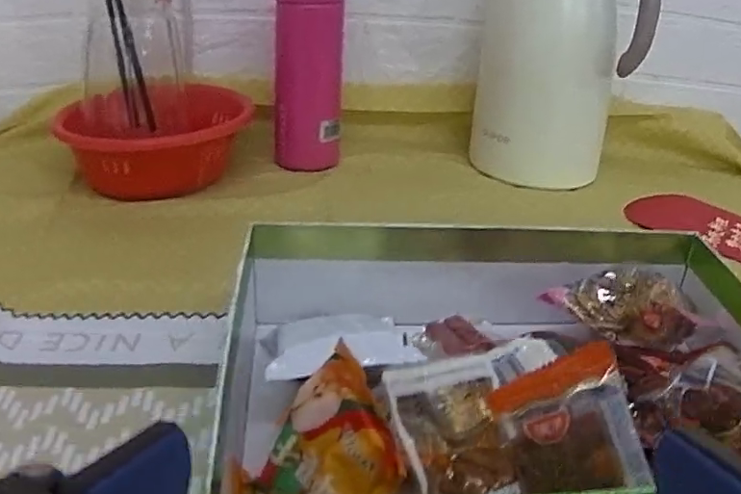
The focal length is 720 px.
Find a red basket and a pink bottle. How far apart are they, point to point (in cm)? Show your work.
Red basket: at (137, 169), depth ≈ 53.9 cm
Pink bottle: at (308, 22), depth ≈ 59.3 cm
Difference across the image ≈ 18.6 cm
Depth difference = 59.3 - 53.9 = 5.4 cm
Distance = √(difference across the image² + depth difference²) = √(18.6² + 5.4²) = 19.4 cm
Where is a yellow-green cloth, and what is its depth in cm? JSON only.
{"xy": [19, 235], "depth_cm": 49.0}
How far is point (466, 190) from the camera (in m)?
0.646
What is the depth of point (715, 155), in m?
0.768
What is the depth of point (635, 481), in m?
0.266
